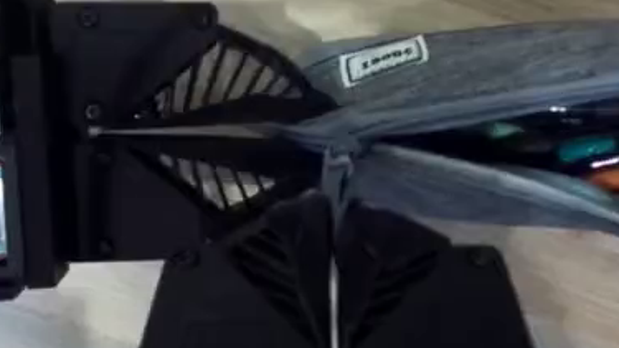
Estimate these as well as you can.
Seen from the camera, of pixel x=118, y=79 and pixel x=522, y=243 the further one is pixel x=522, y=243.
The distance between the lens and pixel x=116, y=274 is 0.337 m.
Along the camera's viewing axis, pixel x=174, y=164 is 0.211 m out.
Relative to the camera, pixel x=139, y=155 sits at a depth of 0.202 m.
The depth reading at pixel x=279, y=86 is 0.228 m.
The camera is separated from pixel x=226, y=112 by 0.215 m.
